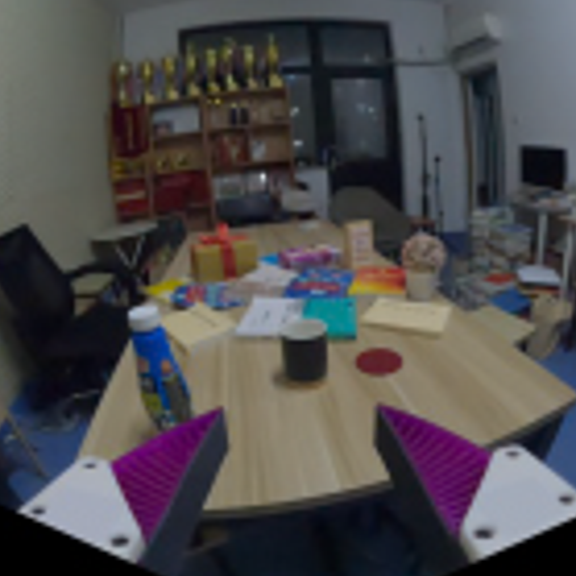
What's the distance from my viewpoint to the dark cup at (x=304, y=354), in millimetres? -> about 590 millimetres
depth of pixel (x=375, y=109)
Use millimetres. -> about 3652 millimetres
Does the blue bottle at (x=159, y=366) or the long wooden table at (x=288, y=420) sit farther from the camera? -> the long wooden table
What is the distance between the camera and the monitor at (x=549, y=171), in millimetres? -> about 2268 millimetres
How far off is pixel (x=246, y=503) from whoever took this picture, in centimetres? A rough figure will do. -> about 39 centimetres
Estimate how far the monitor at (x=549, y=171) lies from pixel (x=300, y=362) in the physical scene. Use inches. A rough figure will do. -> about 114 inches
